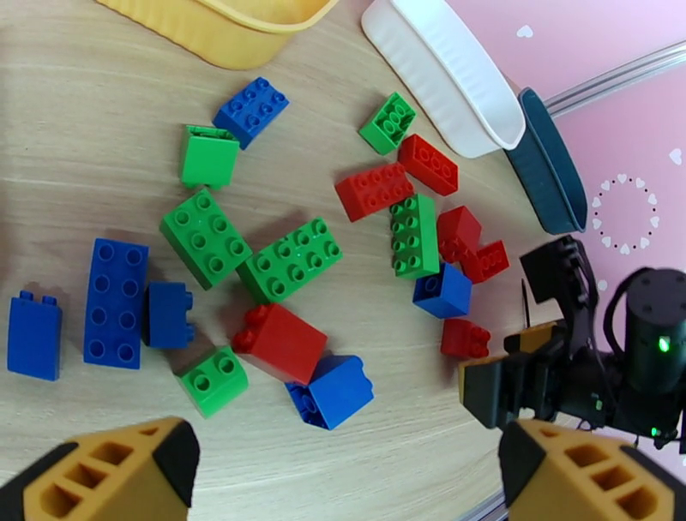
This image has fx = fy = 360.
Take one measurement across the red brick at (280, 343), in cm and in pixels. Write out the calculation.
Physical span ≈ 4.8 cm
Opposite edges: (244, 322), (316, 363)
Span in the image = √((316 − 244)² + (363 − 322)²) = 83 px
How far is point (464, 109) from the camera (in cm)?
33.2
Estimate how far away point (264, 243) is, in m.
0.229
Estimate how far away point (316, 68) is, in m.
0.290
